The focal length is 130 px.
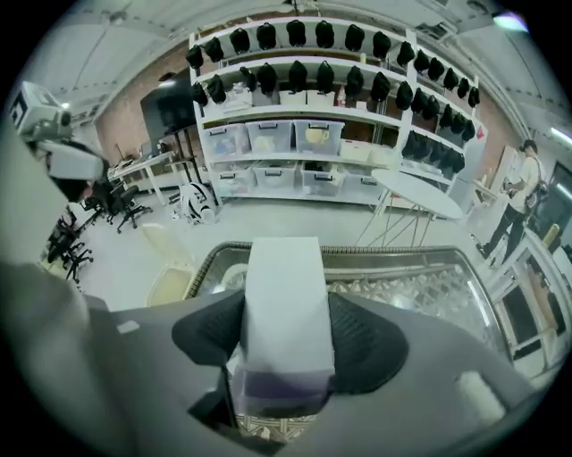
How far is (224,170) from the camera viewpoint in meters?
1.498

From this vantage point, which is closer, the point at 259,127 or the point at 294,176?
the point at 259,127

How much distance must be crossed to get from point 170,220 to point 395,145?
2.870 meters

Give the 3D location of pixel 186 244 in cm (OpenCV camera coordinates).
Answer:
(-101.4, 17.1, 115.7)

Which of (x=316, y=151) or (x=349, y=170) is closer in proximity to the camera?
(x=316, y=151)

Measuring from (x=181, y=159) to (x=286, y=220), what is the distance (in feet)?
5.730

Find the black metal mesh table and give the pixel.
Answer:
(420, 290)

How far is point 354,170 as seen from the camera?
4.048 ft

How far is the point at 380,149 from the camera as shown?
3.131 ft

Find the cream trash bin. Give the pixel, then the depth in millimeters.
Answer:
[168,278], 484 millimeters

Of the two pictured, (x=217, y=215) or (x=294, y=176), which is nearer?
(x=294, y=176)

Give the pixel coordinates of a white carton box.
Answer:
[284, 286]

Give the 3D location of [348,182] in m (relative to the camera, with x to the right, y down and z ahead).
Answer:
(0.580, -0.429, 1.202)

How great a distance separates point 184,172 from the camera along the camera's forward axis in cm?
203.8

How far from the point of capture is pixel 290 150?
1202 millimetres

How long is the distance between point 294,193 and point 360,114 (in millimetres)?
984

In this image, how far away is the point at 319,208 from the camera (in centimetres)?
155.5

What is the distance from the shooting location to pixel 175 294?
0.514m

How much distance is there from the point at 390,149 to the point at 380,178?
2.857 ft

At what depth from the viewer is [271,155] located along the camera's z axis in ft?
3.980
